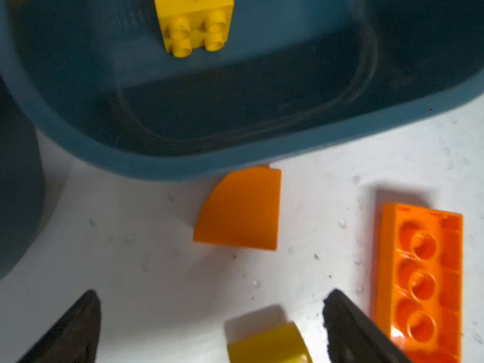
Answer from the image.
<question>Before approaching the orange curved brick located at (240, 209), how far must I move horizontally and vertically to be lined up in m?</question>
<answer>right: 0.012 m, up: 0.020 m</answer>
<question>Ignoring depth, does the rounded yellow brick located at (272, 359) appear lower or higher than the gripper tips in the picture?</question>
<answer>lower</answer>
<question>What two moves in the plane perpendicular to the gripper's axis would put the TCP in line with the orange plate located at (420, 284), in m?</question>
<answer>right: 0.096 m, down: 0.023 m</answer>
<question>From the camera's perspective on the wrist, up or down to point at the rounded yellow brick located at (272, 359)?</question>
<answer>down</answer>
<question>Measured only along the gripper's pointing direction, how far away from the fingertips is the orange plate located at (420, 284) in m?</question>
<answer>0.024 m</answer>
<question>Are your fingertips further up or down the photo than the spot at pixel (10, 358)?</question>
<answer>up</answer>
